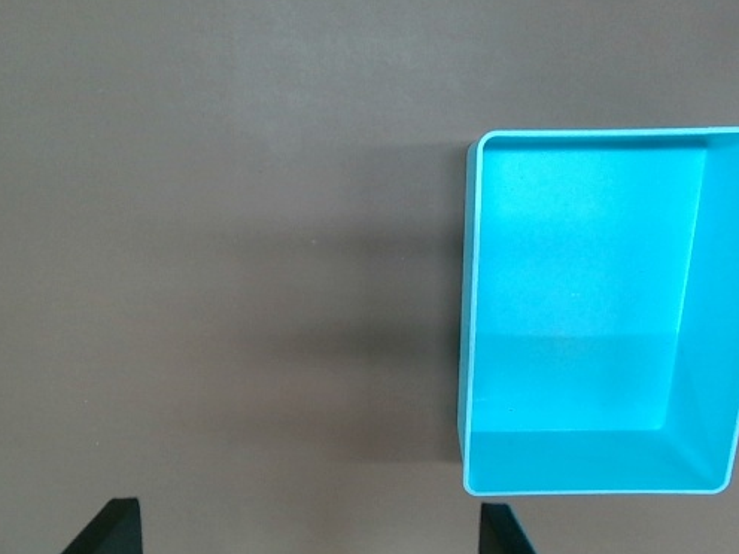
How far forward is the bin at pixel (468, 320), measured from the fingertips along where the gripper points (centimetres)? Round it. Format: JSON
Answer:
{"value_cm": 34}
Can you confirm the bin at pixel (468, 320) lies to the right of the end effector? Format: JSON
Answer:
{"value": true}
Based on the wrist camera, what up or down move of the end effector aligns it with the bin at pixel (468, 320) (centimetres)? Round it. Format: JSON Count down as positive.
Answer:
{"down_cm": -1}
